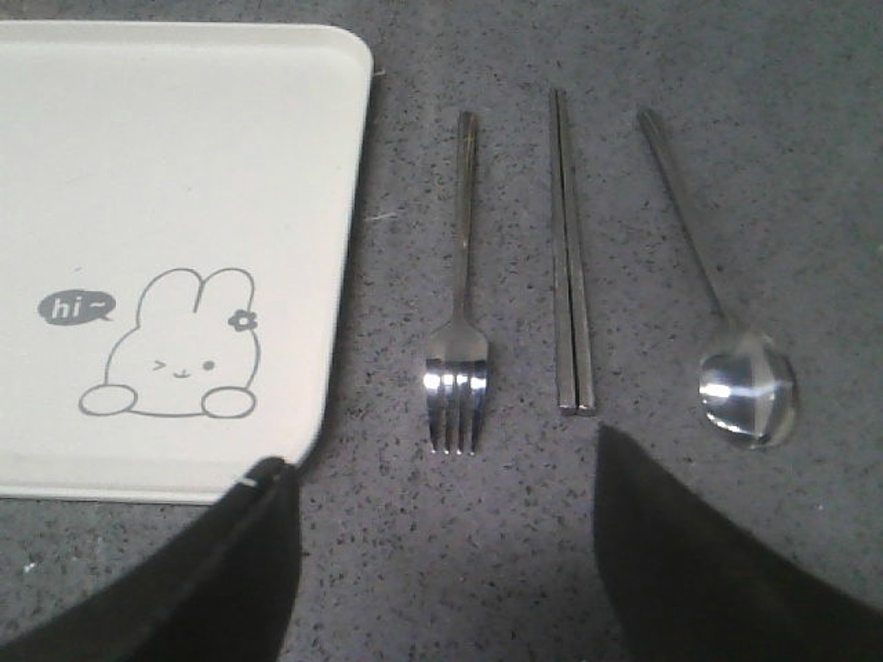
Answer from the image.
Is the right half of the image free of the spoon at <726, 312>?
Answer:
no
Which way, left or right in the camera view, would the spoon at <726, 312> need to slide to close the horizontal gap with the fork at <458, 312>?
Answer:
left
